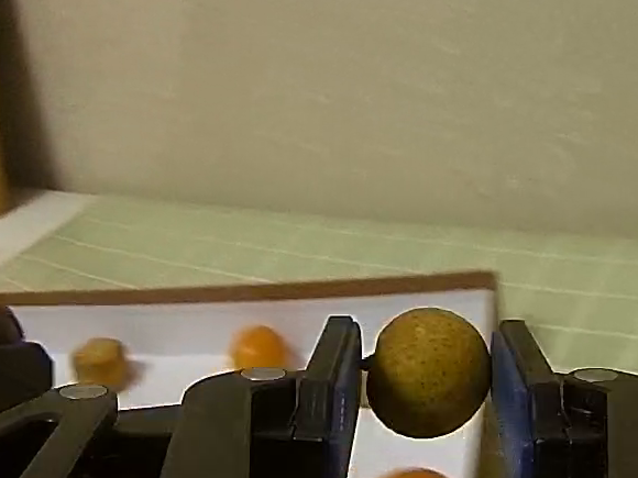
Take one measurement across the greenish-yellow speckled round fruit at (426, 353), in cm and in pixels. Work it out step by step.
True size ≈ 2.1 cm
Endpoints: (425, 308), (430, 437)
Size in the image = sqrt((430 - 425)^2 + (437 - 308)^2) = 129 px
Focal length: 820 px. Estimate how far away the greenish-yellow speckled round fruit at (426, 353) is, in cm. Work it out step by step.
Depth = focal length * true size / size in the image = 820 * 2.1 / 129 = 13.3 cm
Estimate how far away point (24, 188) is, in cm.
86.0
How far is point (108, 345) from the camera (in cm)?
43.3
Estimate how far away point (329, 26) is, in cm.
59.6
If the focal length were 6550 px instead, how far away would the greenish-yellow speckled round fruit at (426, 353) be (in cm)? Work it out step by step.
Depth = focal length * true size / size in the image = 6550 * 2.1 / 129 = 106.6 cm
